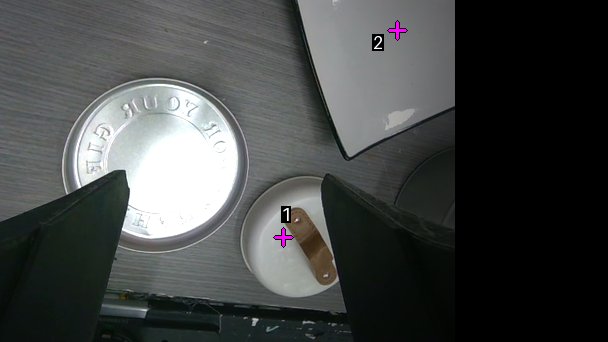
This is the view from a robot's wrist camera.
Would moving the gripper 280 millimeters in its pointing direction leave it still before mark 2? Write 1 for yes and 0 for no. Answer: 0
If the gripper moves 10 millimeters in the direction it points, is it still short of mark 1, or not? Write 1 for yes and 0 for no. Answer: 1
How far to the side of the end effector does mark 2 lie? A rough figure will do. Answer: right by 139 millimeters
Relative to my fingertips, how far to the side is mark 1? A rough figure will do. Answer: right by 47 millimeters
